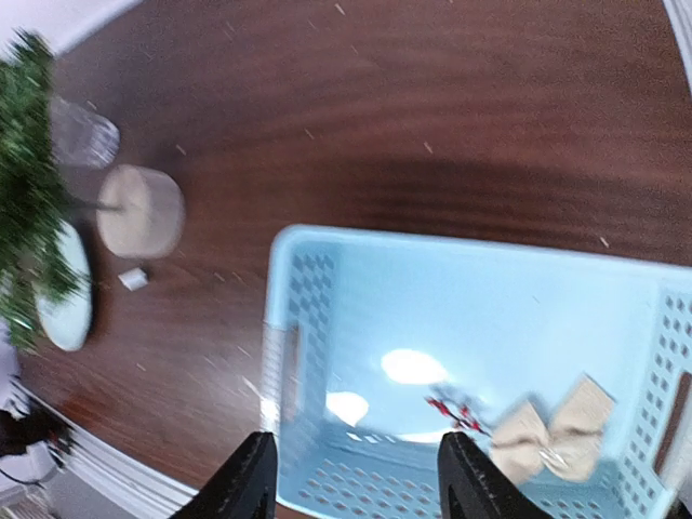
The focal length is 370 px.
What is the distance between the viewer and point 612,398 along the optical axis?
0.23m

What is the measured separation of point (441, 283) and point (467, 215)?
5.6 centimetres

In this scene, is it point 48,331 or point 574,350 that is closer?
point 574,350

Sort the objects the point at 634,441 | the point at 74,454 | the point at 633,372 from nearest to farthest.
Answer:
the point at 634,441
the point at 633,372
the point at 74,454

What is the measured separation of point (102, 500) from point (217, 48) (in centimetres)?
75.3

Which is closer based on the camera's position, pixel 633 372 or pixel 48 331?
pixel 633 372

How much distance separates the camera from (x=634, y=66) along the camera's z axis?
22.1cm

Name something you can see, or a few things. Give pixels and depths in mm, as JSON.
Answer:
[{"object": "red berry sprig", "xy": [452, 411], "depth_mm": 272}, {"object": "beige bow", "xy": [551, 433], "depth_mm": 240}, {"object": "basket", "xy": [324, 324], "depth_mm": 287}]

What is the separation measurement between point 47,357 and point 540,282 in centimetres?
75.7

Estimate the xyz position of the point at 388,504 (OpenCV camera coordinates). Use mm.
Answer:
(28, 184, 229)

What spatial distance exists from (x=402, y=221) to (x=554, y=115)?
0.507ft

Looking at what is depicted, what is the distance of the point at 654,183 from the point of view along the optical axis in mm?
222

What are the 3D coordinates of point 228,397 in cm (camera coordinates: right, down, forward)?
(-12.7, 14.5, 34.7)

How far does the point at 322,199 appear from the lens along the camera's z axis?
12.28 inches

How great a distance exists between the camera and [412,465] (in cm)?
27.7

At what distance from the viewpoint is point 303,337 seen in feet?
0.85

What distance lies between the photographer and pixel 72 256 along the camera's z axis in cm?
42.8

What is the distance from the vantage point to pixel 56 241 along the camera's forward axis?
20.6 centimetres
